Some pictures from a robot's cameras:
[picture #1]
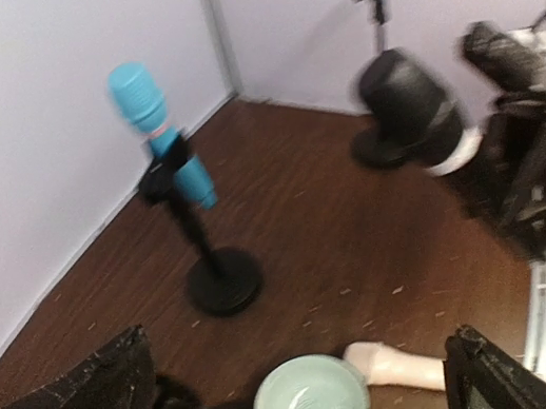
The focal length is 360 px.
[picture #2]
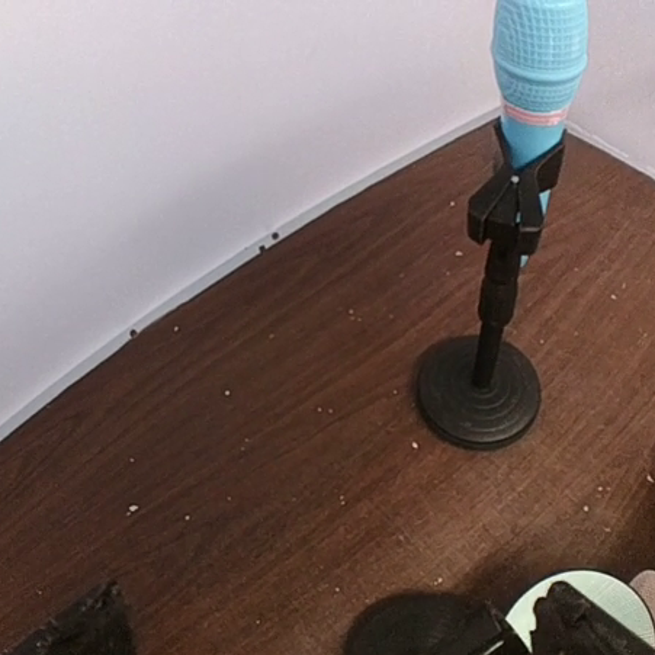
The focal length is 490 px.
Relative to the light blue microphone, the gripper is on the left.
